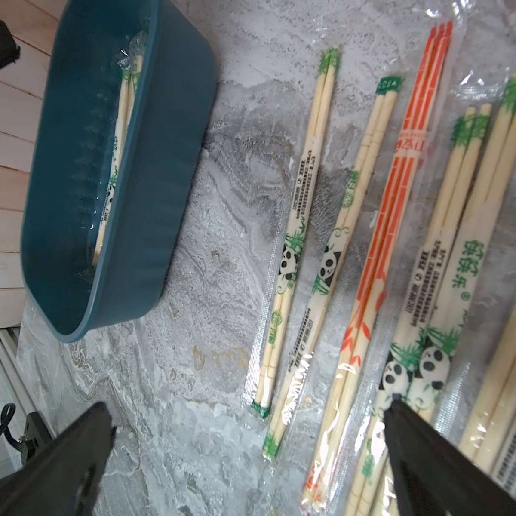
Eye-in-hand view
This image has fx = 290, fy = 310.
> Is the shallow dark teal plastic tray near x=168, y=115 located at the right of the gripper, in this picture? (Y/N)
N
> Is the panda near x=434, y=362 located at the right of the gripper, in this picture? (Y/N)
Y
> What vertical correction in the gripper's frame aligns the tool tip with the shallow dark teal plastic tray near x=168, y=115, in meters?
up 0.080
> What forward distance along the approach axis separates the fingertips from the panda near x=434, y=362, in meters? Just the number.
0.029
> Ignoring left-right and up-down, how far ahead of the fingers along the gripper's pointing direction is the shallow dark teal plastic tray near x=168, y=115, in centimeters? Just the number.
13.7
